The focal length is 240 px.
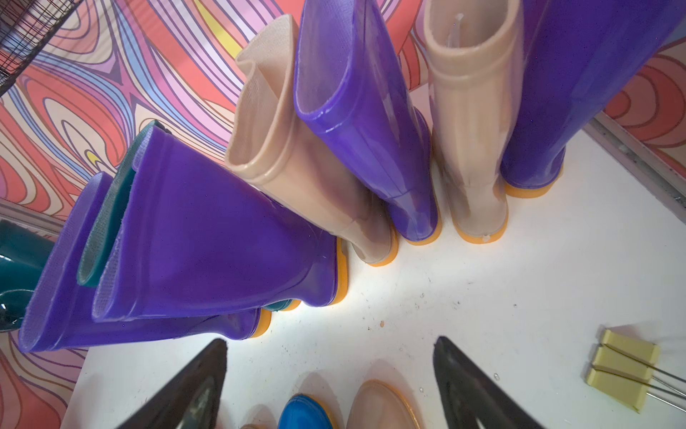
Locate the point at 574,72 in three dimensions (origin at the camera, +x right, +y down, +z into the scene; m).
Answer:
(0.171, -0.093, 0.168)

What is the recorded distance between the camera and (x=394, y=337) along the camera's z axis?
312 millimetres

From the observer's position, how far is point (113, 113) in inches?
19.58

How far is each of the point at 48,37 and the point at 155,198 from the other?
1.525ft

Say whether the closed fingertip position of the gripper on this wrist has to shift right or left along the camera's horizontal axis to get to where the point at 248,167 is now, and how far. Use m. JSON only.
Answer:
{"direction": "left", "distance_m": 0.048}

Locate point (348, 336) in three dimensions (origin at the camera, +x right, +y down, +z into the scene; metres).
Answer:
(0.025, 0.161, 0.339)

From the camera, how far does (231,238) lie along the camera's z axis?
8.49 inches

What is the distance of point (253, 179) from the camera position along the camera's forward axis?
14.6 cm

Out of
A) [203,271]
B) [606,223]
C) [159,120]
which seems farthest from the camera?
[159,120]

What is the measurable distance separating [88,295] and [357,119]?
266mm

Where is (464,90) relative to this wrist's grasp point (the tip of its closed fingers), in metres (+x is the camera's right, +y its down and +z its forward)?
(0.062, -0.105, 0.017)

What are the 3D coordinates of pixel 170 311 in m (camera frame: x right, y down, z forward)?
(-0.119, 0.067, 0.177)

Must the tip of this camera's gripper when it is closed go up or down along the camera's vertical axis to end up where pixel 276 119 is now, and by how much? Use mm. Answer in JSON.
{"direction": "up", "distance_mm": 102}

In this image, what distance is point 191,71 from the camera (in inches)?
17.96

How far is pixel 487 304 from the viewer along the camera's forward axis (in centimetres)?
28.0

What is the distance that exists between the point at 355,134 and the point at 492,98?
0.231ft

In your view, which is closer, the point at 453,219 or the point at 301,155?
the point at 301,155

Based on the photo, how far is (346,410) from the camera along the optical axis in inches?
11.84

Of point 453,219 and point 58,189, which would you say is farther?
point 58,189

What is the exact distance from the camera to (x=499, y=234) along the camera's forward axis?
292 mm

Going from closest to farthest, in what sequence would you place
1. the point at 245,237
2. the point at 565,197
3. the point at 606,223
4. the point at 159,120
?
the point at 245,237
the point at 606,223
the point at 565,197
the point at 159,120

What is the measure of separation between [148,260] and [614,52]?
32.9 cm

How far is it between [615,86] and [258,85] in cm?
25.6

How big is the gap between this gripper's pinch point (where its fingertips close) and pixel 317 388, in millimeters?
290

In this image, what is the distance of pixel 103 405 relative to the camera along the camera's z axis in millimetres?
511

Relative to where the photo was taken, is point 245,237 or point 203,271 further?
point 245,237

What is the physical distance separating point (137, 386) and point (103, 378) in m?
0.145
